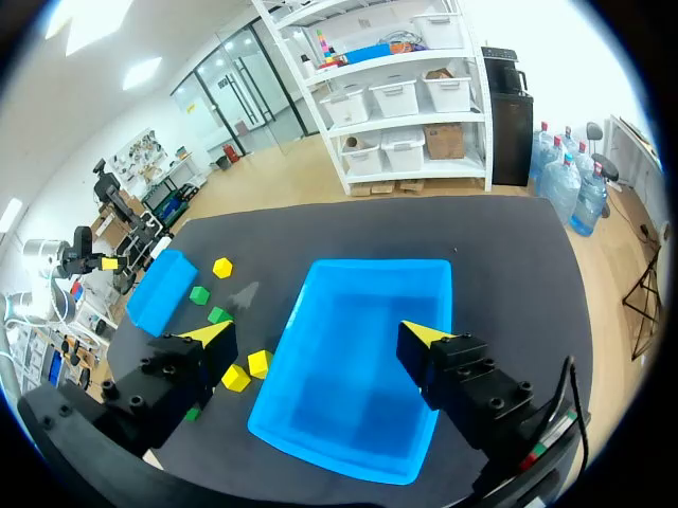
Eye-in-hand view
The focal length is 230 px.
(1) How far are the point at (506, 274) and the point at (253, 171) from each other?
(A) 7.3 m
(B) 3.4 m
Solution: (B) 3.4 m
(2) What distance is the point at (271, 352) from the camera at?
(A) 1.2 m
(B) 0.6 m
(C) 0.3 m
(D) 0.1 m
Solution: (C) 0.3 m
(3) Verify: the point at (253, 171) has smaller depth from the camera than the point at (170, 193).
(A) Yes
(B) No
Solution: (A) Yes
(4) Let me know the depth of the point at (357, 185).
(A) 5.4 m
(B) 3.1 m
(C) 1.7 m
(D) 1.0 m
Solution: (C) 1.7 m
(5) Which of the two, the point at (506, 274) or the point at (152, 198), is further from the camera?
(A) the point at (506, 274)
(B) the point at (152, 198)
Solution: (B) the point at (152, 198)
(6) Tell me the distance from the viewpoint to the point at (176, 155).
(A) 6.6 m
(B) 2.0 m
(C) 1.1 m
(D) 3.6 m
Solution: (D) 3.6 m
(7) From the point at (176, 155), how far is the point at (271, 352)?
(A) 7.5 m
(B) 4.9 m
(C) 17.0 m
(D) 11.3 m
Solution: (B) 4.9 m
